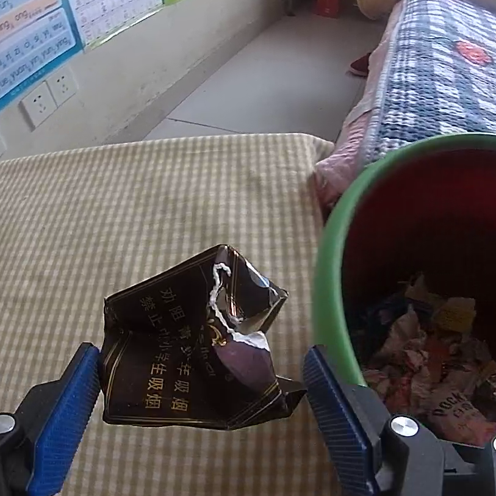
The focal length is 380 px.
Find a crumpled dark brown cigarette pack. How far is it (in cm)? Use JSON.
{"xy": [194, 352], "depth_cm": 10.7}
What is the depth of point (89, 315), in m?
0.302
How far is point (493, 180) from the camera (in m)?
0.216
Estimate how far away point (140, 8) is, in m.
0.958
